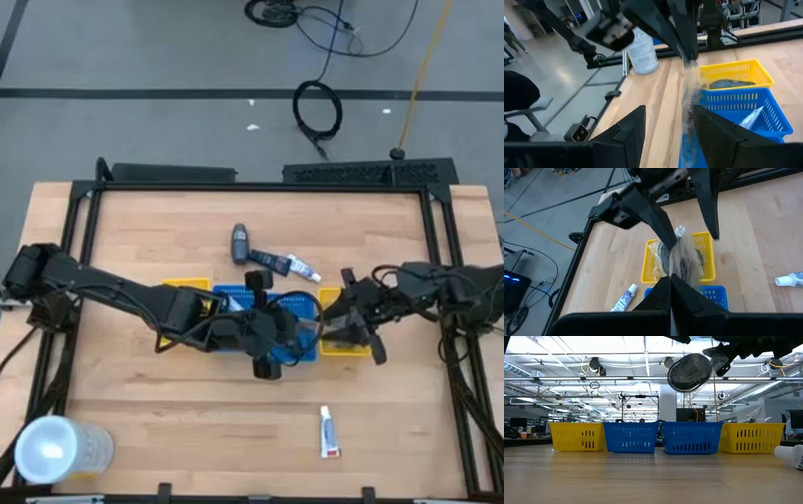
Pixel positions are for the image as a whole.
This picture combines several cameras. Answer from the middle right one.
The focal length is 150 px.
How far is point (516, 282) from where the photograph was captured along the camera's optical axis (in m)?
2.026

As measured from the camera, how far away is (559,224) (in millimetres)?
2651

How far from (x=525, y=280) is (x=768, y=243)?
276.6 centimetres

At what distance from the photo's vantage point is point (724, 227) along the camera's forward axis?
1.241 ft

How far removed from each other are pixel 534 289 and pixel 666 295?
8.439ft

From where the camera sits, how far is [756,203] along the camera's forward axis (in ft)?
1.233

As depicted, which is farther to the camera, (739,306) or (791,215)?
(791,215)

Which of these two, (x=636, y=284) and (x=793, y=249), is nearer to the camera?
(x=793, y=249)

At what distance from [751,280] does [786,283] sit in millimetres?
52

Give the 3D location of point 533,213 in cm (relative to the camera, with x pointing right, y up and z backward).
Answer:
(-281.7, 92.9, -346.7)

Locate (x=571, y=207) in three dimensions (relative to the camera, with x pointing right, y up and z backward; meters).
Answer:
(-1.557, 0.864, -2.809)

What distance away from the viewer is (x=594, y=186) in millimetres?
2895

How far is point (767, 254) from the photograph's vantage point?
0.308 metres

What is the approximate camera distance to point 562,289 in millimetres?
476

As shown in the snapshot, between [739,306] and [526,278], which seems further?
[526,278]

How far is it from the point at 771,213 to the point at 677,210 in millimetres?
239

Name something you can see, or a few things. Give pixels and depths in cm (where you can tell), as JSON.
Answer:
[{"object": "yellow tray", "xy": [653, 261], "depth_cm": 37.6}, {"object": "dark mesh puff", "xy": [684, 261]}, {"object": "blue tray", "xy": [714, 293], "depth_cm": 27.6}]

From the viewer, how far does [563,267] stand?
197.4cm
